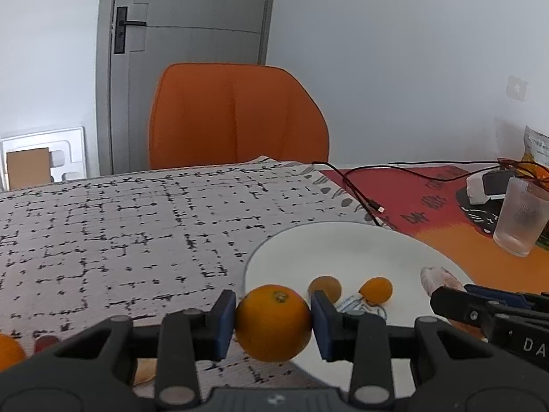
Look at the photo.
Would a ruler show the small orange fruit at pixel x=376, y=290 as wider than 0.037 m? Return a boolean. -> false
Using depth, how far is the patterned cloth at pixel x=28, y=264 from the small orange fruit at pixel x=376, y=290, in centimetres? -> 32.7 cm
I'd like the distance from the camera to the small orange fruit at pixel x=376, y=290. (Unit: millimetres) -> 271 mm
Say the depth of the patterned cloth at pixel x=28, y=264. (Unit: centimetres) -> 25.9 cm
